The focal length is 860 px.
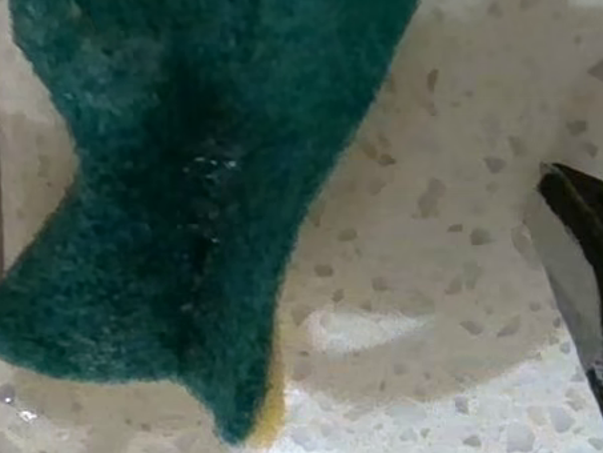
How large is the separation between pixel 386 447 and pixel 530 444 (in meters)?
0.027

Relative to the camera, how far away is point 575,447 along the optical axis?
0.171 m

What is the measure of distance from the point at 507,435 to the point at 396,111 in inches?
2.53

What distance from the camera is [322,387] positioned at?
0.521 feet

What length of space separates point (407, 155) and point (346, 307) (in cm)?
2.8

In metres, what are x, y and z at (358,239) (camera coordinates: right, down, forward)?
(0.009, 0.002, 0.154)

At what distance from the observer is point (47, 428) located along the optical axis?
14.8 centimetres

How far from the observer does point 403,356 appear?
0.527 feet

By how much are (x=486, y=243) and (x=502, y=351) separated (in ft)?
0.067

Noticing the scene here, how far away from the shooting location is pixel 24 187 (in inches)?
5.42

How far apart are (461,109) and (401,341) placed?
0.042 metres

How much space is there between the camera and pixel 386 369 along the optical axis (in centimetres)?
16.1

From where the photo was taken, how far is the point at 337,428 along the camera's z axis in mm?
161

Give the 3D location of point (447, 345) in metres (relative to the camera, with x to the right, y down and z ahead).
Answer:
(0.025, 0.021, 0.162)

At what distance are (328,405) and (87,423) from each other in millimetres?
44

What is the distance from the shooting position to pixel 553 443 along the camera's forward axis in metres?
0.170

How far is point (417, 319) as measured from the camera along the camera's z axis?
0.523 ft

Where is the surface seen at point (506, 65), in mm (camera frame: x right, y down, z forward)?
(33, -27, 152)
